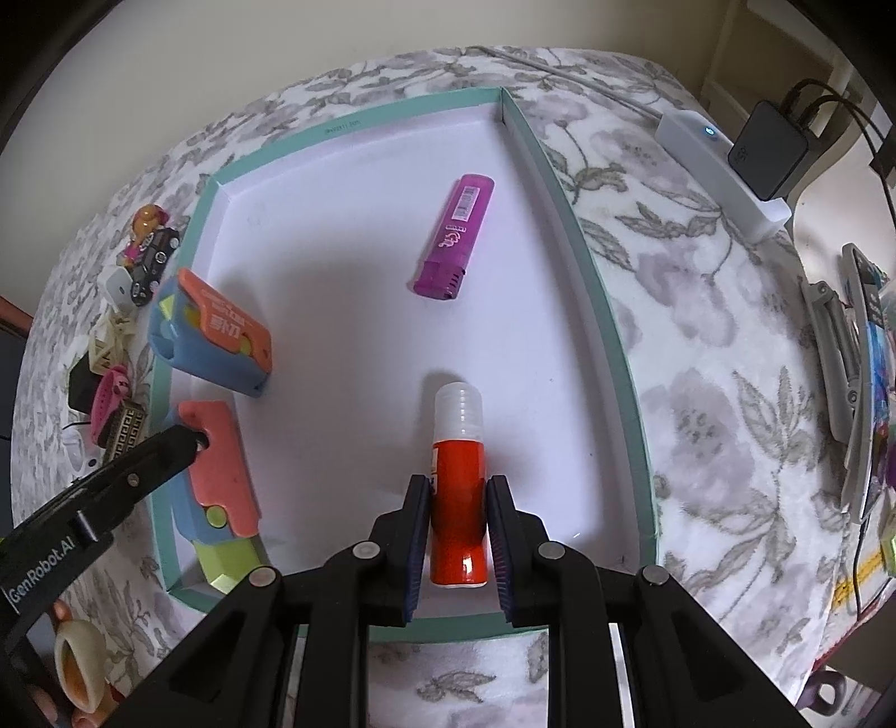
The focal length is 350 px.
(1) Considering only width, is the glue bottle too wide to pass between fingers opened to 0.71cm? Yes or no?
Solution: Yes
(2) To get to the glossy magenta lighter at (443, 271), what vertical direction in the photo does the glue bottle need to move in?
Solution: up
